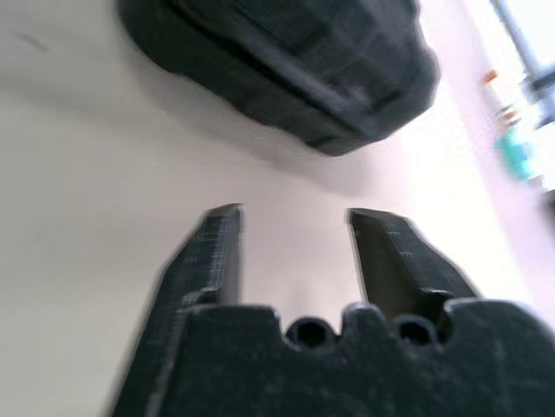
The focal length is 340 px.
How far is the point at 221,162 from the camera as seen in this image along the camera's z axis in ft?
0.456

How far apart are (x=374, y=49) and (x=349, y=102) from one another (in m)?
0.023

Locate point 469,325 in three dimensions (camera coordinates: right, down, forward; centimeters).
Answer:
(3.6, 2.1, 6.1)

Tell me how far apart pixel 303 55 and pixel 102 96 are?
0.073 m

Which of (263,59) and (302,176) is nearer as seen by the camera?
(263,59)

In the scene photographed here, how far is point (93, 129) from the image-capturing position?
4.46 inches

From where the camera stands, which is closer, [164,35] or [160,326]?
[160,326]

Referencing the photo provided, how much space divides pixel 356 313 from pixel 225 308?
0.025 meters

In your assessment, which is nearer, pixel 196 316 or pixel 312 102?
pixel 196 316

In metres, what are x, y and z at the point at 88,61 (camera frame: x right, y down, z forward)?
(-0.065, -0.052, 0.120)

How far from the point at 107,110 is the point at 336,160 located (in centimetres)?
11.7

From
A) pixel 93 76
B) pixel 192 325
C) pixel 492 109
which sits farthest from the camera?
pixel 492 109

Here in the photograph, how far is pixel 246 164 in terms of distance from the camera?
0.147 meters

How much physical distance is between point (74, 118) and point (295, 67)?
0.079 meters

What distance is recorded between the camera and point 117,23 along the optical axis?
0.132 metres

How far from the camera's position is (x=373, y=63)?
0.433ft

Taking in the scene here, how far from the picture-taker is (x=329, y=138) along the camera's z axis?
6.34 inches

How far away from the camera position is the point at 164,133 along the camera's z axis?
129 mm

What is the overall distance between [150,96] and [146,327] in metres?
0.094

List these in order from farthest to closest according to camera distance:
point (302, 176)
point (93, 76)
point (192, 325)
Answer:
point (302, 176)
point (93, 76)
point (192, 325)

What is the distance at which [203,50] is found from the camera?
0.410ft

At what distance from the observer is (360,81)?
13.9 cm

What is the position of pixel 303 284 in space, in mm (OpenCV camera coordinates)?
(12, 29, 129)
